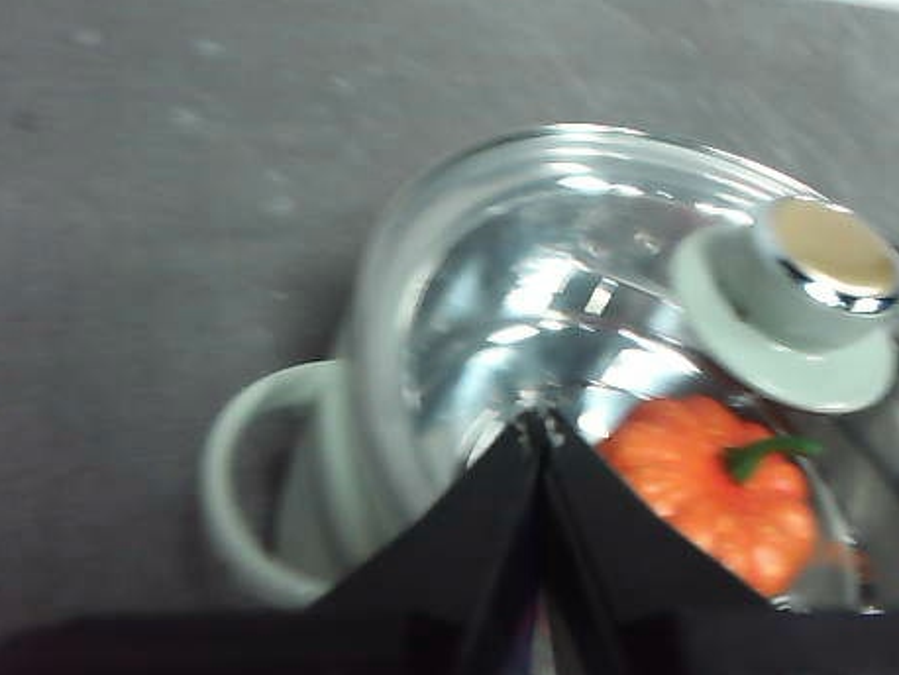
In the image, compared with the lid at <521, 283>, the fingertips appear lower.
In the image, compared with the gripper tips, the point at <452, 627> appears lower.
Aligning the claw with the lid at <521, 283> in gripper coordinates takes 0.7 centimeters left and 5.8 centimeters down.
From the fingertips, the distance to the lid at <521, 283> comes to 21.4 centimeters.
